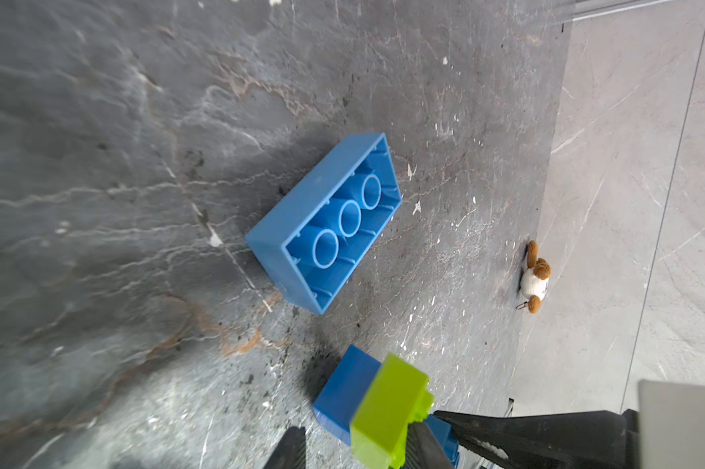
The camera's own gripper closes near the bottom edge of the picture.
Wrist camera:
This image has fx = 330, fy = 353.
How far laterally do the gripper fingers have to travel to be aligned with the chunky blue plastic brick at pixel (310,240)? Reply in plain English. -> Measured sideways from the fingers, the position of the chunky blue plastic brick at pixel (310,240) is 15 millimetres to the left.
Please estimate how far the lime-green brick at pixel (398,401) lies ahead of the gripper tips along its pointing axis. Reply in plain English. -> The forward offset of the lime-green brick at pixel (398,401) from the gripper's fingertips along the tool axis is 35 millimetres.
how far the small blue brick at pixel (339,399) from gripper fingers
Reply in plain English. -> From the fingertips, the distance to the small blue brick at pixel (339,399) comes to 57 millimetres.
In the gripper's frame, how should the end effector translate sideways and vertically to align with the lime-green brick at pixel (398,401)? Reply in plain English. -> The sideways and vertical offset from the gripper's axis to the lime-green brick at pixel (398,401) is 18 millimetres to the right and 22 millimetres down.
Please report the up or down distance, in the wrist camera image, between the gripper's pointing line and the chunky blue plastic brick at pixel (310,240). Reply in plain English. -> Measured in the wrist cam image, the chunky blue plastic brick at pixel (310,240)'s vertical distance from the end effector's aim line is 45 millimetres up.
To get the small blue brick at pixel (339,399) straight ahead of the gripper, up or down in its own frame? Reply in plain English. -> To aim directly at the small blue brick at pixel (339,399), the end effector must shift, in its own frame, down.
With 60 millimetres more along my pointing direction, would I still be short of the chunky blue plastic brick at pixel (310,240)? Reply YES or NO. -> NO
